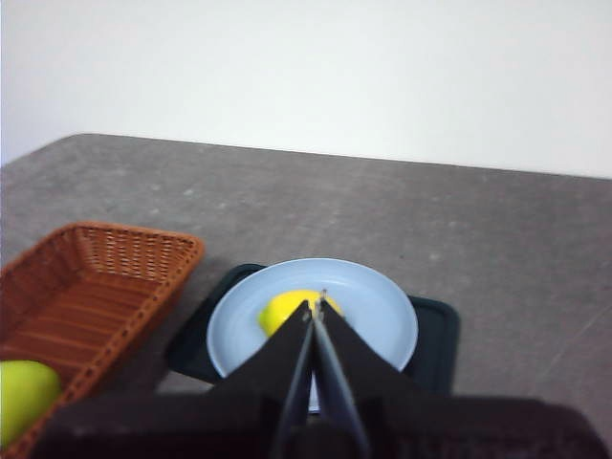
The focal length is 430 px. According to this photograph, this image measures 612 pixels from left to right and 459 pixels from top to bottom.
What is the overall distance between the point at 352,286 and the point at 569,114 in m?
0.459

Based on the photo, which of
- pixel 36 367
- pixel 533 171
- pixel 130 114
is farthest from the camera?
pixel 130 114

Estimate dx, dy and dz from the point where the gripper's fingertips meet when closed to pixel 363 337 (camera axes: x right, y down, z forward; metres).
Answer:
(0.048, 0.078, 0.301)

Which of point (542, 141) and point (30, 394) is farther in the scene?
point (542, 141)

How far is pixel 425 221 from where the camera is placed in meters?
0.610

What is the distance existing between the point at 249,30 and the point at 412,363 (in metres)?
0.611

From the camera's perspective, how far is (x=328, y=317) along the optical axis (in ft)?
0.379

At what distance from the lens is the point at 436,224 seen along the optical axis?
602 mm

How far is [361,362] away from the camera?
0.091 m

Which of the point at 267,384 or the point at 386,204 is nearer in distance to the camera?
the point at 267,384

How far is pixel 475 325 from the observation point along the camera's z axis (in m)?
0.442

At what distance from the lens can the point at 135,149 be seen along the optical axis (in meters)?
0.878

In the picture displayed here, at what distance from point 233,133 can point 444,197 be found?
0.430 metres

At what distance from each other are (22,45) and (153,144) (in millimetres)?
342

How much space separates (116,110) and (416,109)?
61.8 centimetres

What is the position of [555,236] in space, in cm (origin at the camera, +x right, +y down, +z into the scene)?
(31.5, 1.1, 56.6)

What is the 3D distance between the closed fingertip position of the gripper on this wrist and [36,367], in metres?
0.312

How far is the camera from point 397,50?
0.685 meters

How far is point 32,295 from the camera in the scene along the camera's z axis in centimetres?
46.5

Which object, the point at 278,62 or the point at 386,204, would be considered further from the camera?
the point at 278,62

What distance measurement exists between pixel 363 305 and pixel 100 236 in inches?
12.54

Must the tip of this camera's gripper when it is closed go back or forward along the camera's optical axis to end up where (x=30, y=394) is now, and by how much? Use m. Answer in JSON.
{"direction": "forward", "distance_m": 0.191}

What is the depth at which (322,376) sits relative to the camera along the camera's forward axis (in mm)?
107

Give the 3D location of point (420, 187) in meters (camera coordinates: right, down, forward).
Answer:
(0.171, -0.065, 0.693)

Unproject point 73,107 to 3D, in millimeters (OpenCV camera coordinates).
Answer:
(-521, -262, 940)

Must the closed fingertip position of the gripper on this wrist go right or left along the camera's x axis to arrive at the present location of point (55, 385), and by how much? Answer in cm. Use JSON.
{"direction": "left", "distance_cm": 20.2}

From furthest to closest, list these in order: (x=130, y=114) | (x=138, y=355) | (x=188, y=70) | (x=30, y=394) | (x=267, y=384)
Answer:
(x=130, y=114), (x=188, y=70), (x=138, y=355), (x=30, y=394), (x=267, y=384)
